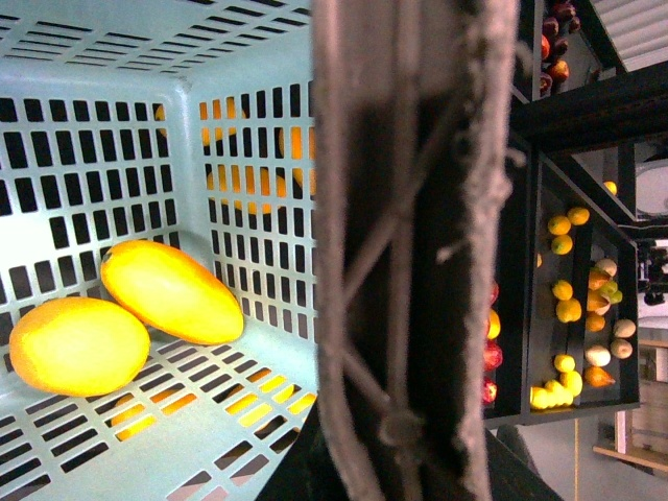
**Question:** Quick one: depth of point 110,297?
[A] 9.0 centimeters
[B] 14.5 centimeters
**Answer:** B

